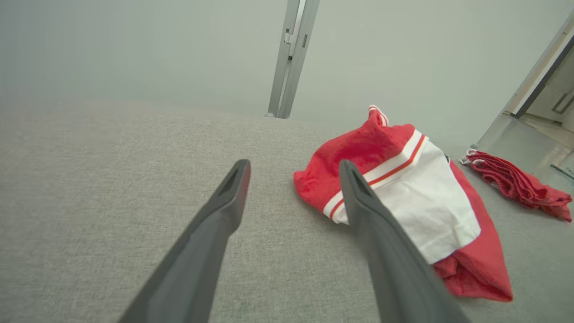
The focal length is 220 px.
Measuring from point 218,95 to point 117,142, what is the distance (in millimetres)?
462

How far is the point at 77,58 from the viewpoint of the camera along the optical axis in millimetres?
558

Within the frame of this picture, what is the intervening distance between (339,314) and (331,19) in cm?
68.3

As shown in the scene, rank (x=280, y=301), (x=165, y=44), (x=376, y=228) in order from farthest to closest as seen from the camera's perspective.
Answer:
(x=165, y=44)
(x=280, y=301)
(x=376, y=228)

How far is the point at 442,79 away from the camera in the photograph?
78.6 cm

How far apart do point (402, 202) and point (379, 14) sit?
0.642 m

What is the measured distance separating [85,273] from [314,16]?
69.2 centimetres

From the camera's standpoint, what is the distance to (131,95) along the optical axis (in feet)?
2.101

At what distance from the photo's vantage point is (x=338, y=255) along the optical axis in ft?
0.693

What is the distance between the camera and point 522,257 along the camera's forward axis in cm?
26.9

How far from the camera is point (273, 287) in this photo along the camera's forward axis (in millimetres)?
177

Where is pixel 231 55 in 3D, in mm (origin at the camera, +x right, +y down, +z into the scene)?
(-159, -305, 627)

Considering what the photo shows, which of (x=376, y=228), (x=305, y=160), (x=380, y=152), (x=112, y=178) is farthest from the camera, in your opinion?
(x=305, y=160)

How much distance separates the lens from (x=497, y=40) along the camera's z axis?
0.728 meters

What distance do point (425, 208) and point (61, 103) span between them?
1.627ft

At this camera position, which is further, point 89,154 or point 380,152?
point 89,154

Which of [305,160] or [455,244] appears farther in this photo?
[305,160]

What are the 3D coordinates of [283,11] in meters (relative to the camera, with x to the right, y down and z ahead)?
(-0.010, -0.408, 0.584)

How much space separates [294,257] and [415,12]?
781mm

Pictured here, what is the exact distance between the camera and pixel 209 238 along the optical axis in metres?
0.070

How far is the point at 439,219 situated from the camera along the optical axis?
188 millimetres

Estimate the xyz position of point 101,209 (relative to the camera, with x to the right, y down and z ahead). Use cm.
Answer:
(-16.5, 4.3, 19.4)

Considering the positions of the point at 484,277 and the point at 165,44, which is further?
the point at 165,44
